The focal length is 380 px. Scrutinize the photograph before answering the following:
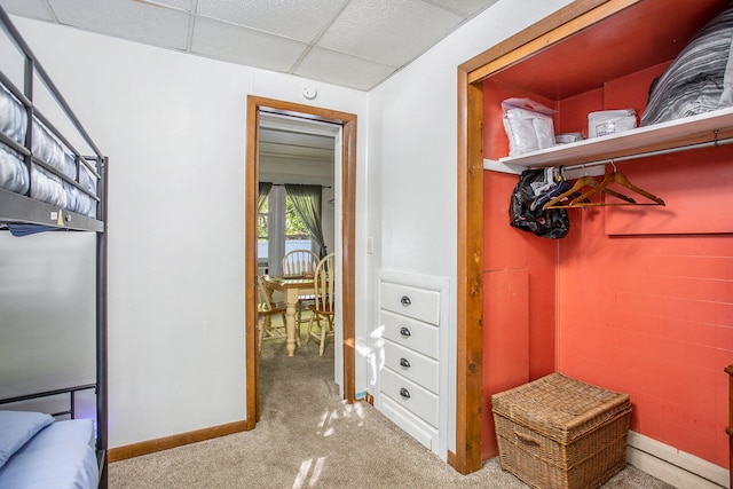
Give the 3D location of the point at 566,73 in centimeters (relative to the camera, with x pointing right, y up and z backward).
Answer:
(104, 89, -198)

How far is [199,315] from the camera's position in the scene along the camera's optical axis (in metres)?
2.26

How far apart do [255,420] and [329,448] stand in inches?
22.2

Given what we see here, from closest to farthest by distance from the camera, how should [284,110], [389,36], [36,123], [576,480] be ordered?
[36,123] → [576,480] → [389,36] → [284,110]

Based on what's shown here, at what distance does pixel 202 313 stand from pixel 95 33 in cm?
161

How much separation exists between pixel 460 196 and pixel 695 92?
966mm

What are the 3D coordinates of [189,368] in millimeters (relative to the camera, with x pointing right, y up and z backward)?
(-1043, -729, -2230)

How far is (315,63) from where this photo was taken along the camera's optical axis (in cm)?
236

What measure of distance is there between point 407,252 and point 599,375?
130 centimetres

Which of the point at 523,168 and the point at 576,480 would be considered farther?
the point at 523,168

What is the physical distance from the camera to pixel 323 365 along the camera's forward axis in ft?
11.7

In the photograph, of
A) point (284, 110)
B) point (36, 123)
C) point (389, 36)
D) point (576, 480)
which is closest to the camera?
point (36, 123)

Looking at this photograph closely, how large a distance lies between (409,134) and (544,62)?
2.70ft

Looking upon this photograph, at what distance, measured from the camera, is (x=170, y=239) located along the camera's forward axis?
218 cm

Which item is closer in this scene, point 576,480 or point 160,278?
point 576,480

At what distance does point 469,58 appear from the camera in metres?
1.92

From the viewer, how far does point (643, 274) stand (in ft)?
6.45

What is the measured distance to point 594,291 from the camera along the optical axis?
2182mm

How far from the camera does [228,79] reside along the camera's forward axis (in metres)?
2.32

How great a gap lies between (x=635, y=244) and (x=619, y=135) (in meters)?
0.73

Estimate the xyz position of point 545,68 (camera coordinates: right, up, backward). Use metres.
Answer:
(0.90, 0.89, -1.91)

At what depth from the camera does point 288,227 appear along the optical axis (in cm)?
665

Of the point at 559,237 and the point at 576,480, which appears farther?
the point at 559,237
